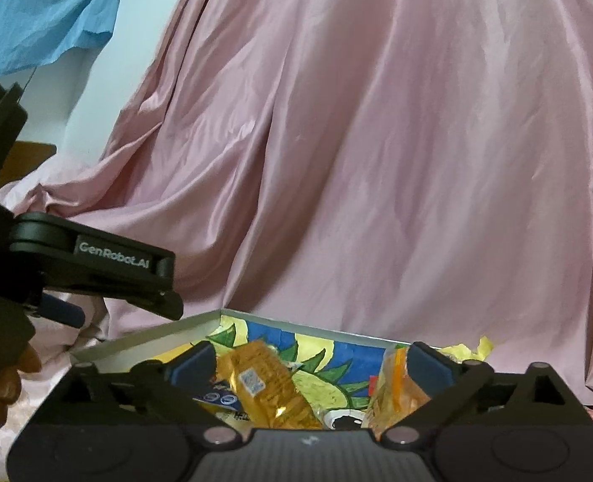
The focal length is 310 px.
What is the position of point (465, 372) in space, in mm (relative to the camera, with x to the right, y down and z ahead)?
(53, 41, 82)

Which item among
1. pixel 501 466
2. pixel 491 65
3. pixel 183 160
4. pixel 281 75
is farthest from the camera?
pixel 183 160

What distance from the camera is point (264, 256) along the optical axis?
1.562ft

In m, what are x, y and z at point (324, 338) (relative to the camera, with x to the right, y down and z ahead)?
(0.034, 0.122, 0.376)

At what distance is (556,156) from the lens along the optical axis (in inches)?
12.60

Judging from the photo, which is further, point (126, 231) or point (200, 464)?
point (126, 231)

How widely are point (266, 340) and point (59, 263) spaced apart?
323 mm

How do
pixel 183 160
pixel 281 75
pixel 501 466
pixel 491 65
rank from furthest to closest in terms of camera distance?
1. pixel 183 160
2. pixel 281 75
3. pixel 491 65
4. pixel 501 466

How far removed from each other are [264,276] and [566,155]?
517 mm

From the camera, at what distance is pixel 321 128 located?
0.443 meters

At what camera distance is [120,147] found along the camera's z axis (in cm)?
46.0

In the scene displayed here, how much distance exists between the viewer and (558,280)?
1.129ft

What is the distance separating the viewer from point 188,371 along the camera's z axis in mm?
97

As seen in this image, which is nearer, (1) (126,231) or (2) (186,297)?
(1) (126,231)

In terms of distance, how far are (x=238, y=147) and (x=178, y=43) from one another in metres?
0.272

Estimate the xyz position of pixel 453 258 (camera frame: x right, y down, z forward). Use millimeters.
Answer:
(211, 21, 383)

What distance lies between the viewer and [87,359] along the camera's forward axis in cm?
23.0

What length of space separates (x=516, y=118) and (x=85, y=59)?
64.93 inches

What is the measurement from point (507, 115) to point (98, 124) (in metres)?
1.214

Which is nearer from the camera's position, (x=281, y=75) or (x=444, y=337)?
(x=444, y=337)

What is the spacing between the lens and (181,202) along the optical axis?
386mm

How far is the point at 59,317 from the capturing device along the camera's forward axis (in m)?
0.185

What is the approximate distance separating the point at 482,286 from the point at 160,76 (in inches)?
24.63
